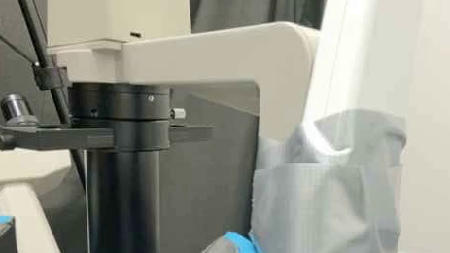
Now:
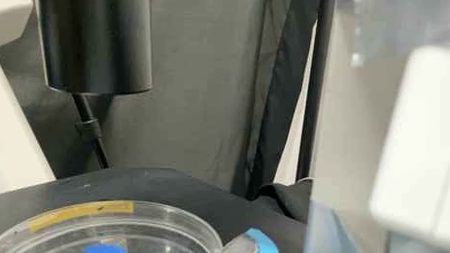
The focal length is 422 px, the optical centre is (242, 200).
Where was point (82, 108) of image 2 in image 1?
hidden
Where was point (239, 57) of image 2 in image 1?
[235, 170]
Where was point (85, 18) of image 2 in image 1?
[119, 219]
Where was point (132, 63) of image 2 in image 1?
[148, 242]
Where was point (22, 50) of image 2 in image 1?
hidden
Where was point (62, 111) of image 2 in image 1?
[79, 222]
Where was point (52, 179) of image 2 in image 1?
out of view
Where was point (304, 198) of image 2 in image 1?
out of view
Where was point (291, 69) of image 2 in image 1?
hidden
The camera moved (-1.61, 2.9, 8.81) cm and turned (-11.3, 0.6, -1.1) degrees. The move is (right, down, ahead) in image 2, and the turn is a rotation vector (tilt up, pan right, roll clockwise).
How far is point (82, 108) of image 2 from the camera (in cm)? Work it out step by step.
In image 1: hidden, so can't triangulate
Estimated depth: about 56.3 cm
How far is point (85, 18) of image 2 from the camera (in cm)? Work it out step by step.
In image 1: (119, 219)
Lens distortion: small
Corrected for the turn = (119, 219) rotated by (11.3, -0.6, 1.1) degrees = (113, 133)
Shift in y = 133 - 18 = 115 px
Pixels from centre = 133 - 200 = -67 px
Depth = (focal length * move down - pixels from centre * move ahead) / shift = (422 * 2.9 - (-67) * 8.81) / 115 = (1223.8 - (-590.27)) / 115 = 1814.07 / 115 = 15.8 cm
